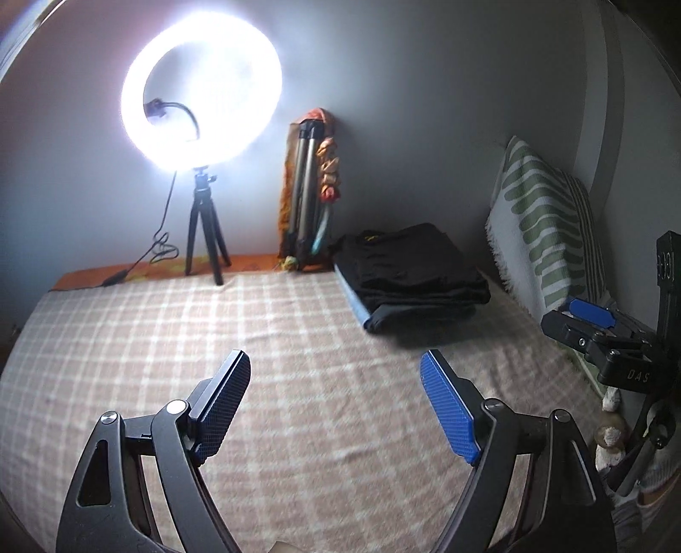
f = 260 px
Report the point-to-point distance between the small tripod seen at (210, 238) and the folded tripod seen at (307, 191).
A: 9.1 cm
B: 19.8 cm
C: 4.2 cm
B: 19.8 cm
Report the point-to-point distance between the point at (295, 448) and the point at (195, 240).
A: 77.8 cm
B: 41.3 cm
B: 41.3 cm
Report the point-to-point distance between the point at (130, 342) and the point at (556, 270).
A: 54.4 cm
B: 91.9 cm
B: 91.9 cm
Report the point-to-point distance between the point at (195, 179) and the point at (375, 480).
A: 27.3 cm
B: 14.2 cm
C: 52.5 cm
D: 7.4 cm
C: 52.5 cm
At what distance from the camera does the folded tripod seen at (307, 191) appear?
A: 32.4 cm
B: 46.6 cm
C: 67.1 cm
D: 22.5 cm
B: 46.6 cm
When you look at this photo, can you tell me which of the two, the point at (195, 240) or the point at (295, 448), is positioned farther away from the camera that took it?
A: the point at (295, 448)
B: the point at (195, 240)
B: the point at (195, 240)
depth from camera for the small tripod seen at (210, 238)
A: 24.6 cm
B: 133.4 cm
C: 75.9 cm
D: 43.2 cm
D: 43.2 cm
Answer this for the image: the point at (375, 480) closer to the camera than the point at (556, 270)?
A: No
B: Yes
B: Yes
